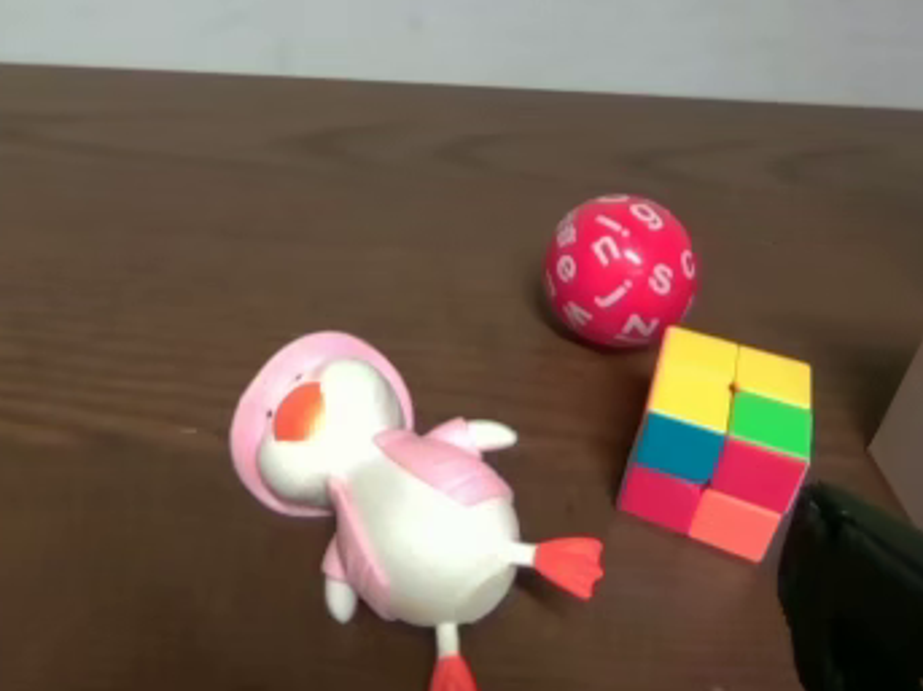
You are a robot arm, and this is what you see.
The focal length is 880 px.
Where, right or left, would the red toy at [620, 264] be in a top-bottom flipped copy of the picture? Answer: right
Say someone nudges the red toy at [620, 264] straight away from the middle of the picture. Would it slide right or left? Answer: right
